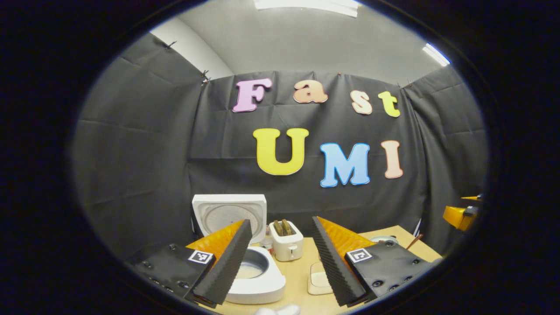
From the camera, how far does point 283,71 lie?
3.366 ft

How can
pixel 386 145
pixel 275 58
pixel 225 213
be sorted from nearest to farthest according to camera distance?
1. pixel 225 213
2. pixel 386 145
3. pixel 275 58

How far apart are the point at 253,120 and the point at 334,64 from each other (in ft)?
6.329

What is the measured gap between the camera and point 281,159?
0.929 metres

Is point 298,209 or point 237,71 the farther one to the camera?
point 237,71

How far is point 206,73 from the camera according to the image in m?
1.109

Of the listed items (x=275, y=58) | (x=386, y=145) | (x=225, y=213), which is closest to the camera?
(x=225, y=213)

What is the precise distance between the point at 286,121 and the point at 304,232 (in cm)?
90.9

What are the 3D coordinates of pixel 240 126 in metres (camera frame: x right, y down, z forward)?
(-0.301, -0.274, 0.974)

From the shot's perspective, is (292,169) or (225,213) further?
(292,169)

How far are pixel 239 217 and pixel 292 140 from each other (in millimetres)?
641

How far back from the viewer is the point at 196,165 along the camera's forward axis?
3.106 ft

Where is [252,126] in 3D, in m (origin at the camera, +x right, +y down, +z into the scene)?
(-0.207, -0.272, 0.969)

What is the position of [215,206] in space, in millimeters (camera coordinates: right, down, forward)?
(-231, 189, 426)

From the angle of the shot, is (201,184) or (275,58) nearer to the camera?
(201,184)

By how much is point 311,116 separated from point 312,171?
42.9 cm

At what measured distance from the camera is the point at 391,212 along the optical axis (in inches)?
31.35

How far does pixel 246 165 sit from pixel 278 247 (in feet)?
2.044

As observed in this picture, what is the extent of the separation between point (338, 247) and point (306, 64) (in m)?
2.538

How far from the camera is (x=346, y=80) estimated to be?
0.888 meters

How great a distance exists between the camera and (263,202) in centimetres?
46.7

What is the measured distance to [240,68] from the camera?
1971 millimetres

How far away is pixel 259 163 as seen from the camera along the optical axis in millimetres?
924
